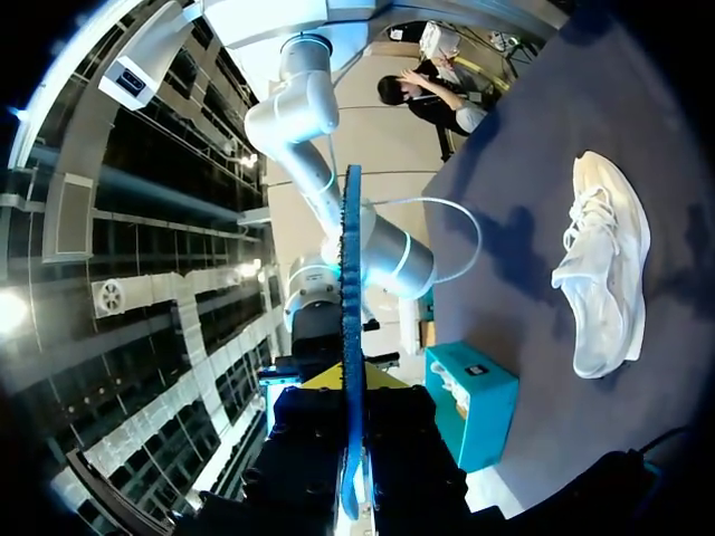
Input: Report the depth value at point (246,316). I need it in m. Digits only.
Output: 6.48
Input: Estimate the camera's range to point (234,116). I need it in m. Digits only.
Output: 5.23
Input: How far from the camera would you say point (189,329) is in m? Digits only.
Output: 4.04
Input: How do point (225,181) and point (542,336) compare, which is closer to the camera?
Output: point (542,336)
Input: Figure out the depth difference between point (407,307) and the closer point (480,329)
I need it in m. Digits only.
Output: 1.42
Input: how far apart point (407,307) and point (246,316)
I need it in m. Digits only.
Output: 5.87
